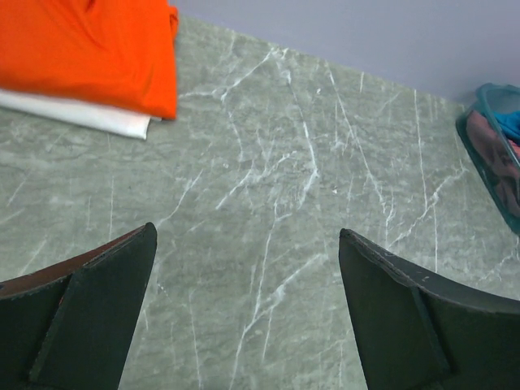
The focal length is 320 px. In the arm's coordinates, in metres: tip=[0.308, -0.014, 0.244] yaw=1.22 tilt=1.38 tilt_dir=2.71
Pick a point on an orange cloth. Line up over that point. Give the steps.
Orange cloth: at (103, 52)
Going straight down, the gripper lands at: (170, 306)
Offset right in the image ~ -0.127 m
Offset up in the image ~ 0.270 m
Image right, in the arm's axes = (cos(yaw), sin(yaw)) = (cos(1.22), sin(1.22)) = (0.344, 0.939)
Image up, in the arm's axes = (-sin(yaw), cos(yaw)) = (-0.939, 0.344)
Move = offset right * image right + offset up * image up = -0.127 * (0.344, 0.939) + 0.270 * (-0.939, 0.344) = (-0.297, -0.026) m
Target = tip + move = (0.308, -0.014) + (-0.297, -0.026) = (0.011, -0.040) m
Distance to move = sqrt((-0.297)**2 + (-0.026)**2) = 0.298 m
Already lined up (within 0.02 m)? 0.298 >= 0.02, so no
